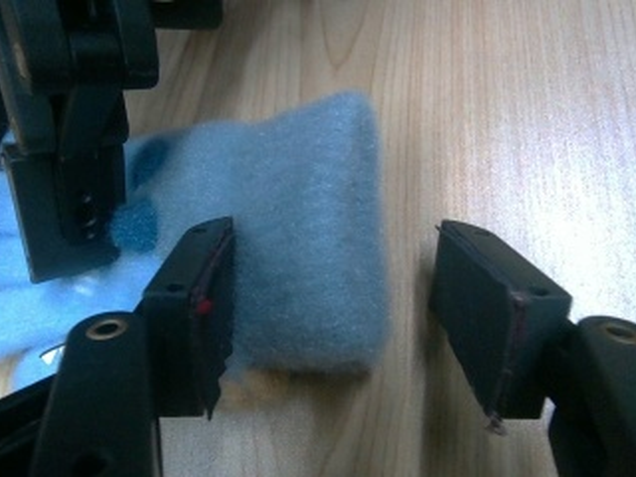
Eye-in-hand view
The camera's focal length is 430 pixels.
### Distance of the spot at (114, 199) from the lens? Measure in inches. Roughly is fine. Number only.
4

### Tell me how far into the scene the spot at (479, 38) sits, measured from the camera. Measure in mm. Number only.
137

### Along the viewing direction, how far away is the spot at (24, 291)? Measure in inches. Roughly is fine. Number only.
5

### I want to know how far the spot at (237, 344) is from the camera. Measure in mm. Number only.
90

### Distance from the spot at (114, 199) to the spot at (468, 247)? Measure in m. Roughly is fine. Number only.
0.07

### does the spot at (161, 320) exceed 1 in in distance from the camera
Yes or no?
Yes

